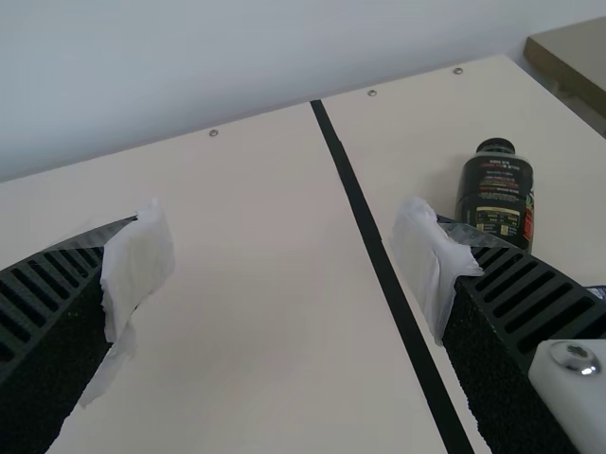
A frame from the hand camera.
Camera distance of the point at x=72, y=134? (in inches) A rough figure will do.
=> About 24 in from the camera.
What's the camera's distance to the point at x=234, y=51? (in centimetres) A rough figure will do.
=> That's 56 cm.
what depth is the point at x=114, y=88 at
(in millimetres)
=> Around 569 mm.
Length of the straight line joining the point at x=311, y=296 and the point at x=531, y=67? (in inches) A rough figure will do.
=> Straight line: 24 in.
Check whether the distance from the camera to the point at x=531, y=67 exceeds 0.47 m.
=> Yep
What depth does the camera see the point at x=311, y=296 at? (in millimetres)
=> Roughly 379 mm.
